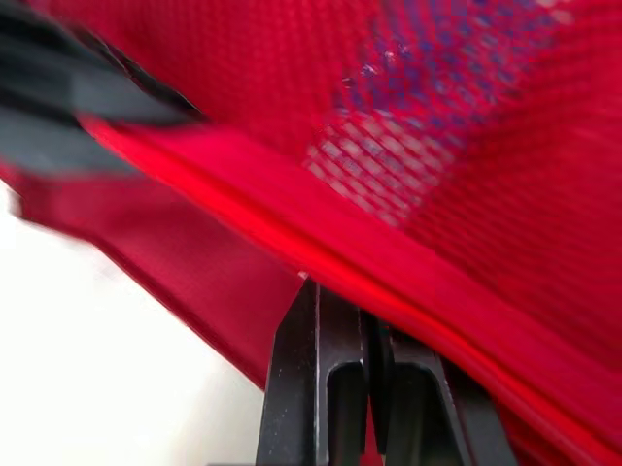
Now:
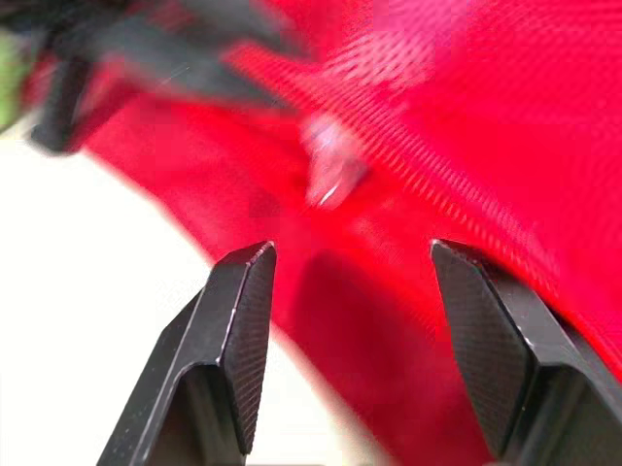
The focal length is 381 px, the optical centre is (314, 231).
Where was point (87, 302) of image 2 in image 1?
[62, 363]
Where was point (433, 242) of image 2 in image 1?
moved
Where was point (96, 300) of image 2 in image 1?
[69, 360]
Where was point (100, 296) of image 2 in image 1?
[72, 355]
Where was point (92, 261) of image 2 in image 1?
[58, 320]
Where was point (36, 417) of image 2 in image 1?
out of view
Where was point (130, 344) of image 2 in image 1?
[107, 400]
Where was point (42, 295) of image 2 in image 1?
[22, 362]
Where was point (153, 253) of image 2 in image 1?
[108, 304]
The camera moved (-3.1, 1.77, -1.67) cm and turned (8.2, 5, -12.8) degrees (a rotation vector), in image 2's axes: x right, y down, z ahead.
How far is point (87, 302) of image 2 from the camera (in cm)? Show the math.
Same point in image 1: (62, 363)
Lens distortion: small
Without the rotation = (62, 363) rotated by (-8.2, -5, 12.8) degrees = (-38, 367)
Parallax in x = -38 - 87 = -125 px
Pixels from centre = -38 - 314 = -352 px
Depth = (focal length * move right - pixels from centre * move ahead) / parallax = (381 * (-3.1) - (-352) * (-1.67)) / (-125) = (-1181.1 - 587.84) / (-125) = -1768.94 / (-125) = 14.2 cm
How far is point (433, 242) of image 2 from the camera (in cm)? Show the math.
Same point in image 1: it moved, so can't triangulate
Depth ≈ 9.3 cm
